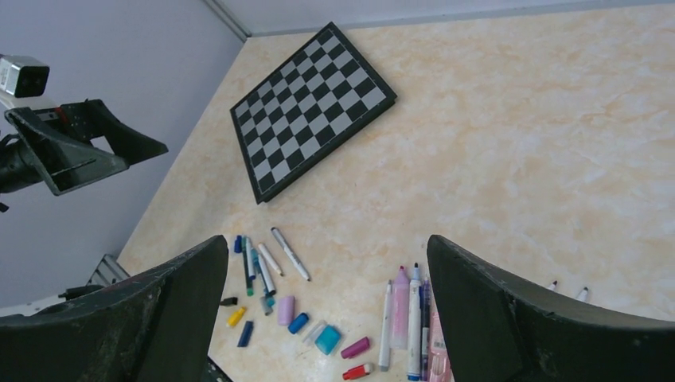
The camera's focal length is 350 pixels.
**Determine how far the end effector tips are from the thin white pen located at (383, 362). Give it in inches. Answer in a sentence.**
The Euclidean distance from the gripper fingertips to the thin white pen located at (383, 362) is 13.1 in.

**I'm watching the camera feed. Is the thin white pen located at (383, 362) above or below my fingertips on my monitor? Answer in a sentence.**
In the frame, the thin white pen located at (383, 362) is below the fingertips.

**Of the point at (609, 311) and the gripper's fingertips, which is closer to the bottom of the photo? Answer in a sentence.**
The point at (609, 311) is nearer the bottom of the photo than the gripper's fingertips.

